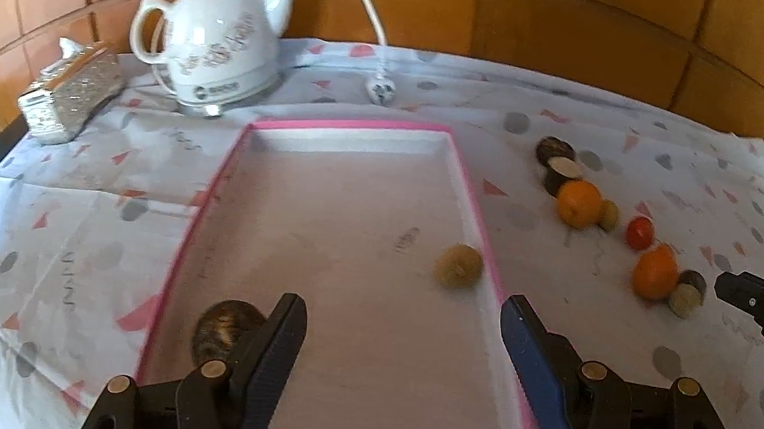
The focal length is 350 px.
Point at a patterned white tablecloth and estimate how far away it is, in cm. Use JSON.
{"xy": [605, 105], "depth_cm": 48.4}
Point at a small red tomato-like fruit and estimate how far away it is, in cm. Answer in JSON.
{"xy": [639, 232], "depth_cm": 25.7}
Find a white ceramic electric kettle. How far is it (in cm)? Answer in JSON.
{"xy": [216, 36], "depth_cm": 31.5}
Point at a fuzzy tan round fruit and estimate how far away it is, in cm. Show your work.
Position in the image: (458, 265)
Edge pixels: (453, 290), (464, 244)
Size in pixels = √((464 − 453)² + (290 − 244)²) = 47 px
Physical size ≈ 3.0 cm
Distance = focal length × physical size / size in pixels = 350 × 3.0 / 47 = 22.3 cm
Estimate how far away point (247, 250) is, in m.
0.224
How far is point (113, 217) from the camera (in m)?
0.236
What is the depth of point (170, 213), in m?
0.247
